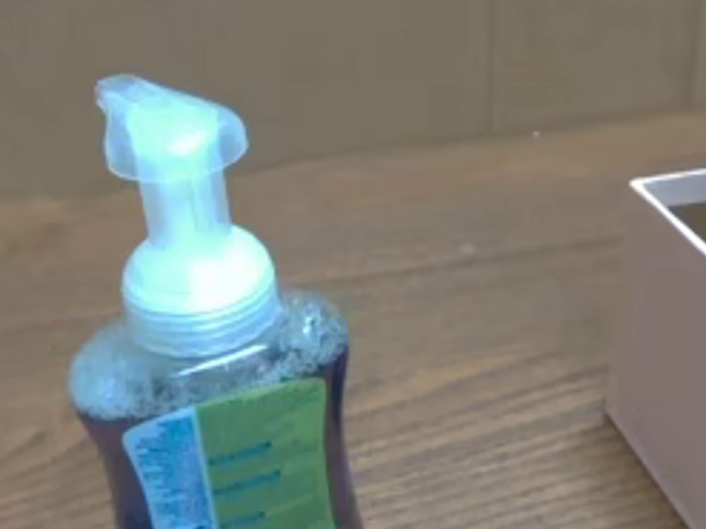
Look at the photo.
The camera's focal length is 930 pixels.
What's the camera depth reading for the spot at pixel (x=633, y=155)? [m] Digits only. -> 0.602
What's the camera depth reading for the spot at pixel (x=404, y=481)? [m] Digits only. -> 0.354
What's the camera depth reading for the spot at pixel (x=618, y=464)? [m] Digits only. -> 0.355
